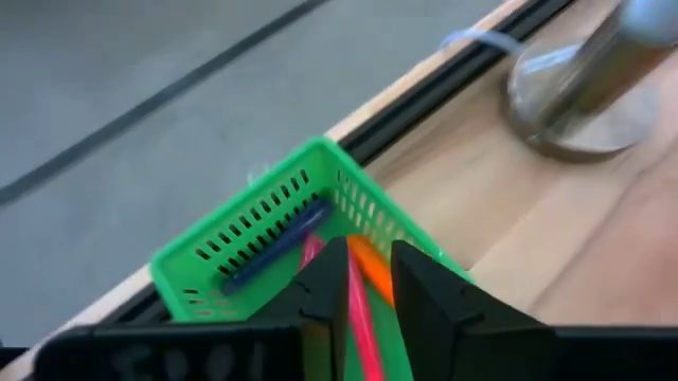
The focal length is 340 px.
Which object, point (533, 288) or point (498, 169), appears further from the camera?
point (498, 169)

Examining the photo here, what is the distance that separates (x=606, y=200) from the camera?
0.222m

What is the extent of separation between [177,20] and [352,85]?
2.965ft

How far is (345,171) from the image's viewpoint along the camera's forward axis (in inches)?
7.24

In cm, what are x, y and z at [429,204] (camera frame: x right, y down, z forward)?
(5.7, 0.7, 22.5)

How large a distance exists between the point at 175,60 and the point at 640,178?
1.626 meters

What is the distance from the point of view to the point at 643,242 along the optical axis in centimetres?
21.0

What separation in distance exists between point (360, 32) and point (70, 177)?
49.71 inches

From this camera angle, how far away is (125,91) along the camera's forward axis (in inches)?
55.30

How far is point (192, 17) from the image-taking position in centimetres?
155.5

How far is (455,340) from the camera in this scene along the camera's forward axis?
6.1 cm

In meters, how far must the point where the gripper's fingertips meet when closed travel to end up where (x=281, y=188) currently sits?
0.093

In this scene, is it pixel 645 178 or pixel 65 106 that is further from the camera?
pixel 65 106

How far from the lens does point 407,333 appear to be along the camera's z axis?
0.086 metres

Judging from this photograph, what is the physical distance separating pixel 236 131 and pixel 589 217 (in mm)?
1225

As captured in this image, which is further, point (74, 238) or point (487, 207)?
point (74, 238)

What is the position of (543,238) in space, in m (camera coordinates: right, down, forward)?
(0.126, 0.028, 0.213)

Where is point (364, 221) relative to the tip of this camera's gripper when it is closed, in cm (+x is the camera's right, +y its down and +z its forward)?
(0.3, -0.3, 9.3)

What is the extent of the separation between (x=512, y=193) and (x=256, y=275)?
0.174m

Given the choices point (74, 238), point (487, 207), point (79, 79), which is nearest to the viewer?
point (487, 207)

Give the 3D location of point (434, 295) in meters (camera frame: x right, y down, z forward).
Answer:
(0.019, 0.021, 0.069)

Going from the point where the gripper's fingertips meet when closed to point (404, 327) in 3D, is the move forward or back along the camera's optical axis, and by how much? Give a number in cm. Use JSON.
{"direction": "back", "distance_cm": 2.0}

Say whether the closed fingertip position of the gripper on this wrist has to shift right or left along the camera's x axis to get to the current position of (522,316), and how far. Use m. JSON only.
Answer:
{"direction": "right", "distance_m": 0.022}

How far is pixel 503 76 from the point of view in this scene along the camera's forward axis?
10.53 inches

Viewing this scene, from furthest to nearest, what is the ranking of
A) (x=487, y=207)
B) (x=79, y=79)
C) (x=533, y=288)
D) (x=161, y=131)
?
1. (x=79, y=79)
2. (x=161, y=131)
3. (x=487, y=207)
4. (x=533, y=288)

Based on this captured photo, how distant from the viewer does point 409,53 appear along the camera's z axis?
4.512 ft

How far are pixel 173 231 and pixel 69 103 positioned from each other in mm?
799
